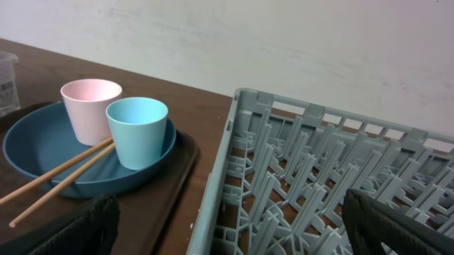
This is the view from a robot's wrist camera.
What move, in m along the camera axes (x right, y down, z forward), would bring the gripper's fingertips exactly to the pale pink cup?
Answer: (-0.200, -0.082, 0.242)
